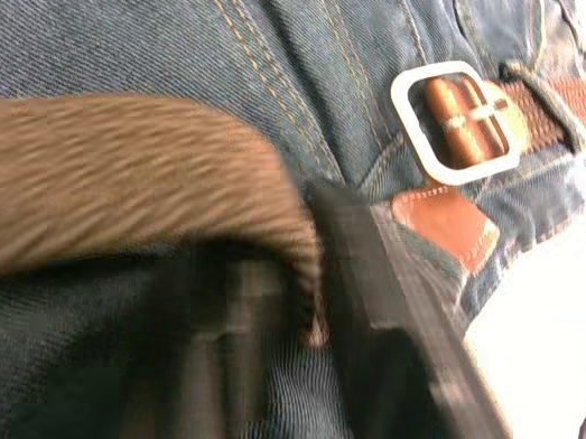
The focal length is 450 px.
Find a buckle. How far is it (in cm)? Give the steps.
Pixel: (437, 170)
Endpoints: (424, 66), (480, 178)
Apparent size = √((480 - 424)² + (178 - 66)²) = 125 px
True size ≈ 4.3 cm
Distance = focal length · true size / apparent size = 450 · 4.3 / 125 = 15.5 cm
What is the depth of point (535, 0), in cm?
26.5
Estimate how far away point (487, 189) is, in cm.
16.6
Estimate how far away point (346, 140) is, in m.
0.134
